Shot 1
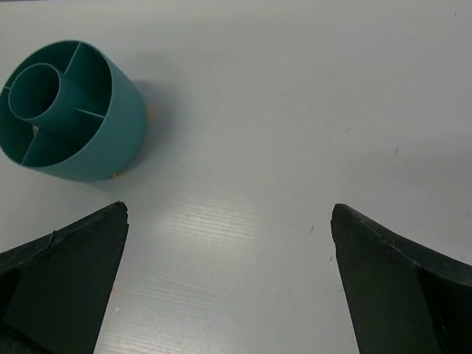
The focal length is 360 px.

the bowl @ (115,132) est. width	16.3 cm
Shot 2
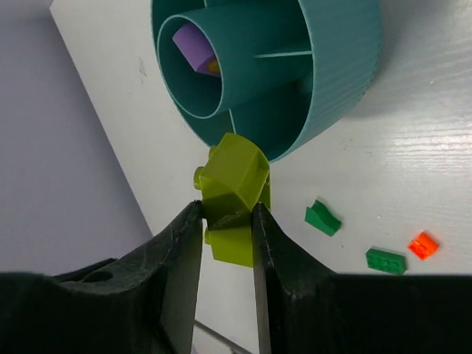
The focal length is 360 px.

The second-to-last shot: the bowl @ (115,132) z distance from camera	37.0 cm
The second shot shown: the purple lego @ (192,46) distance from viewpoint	19.5 cm
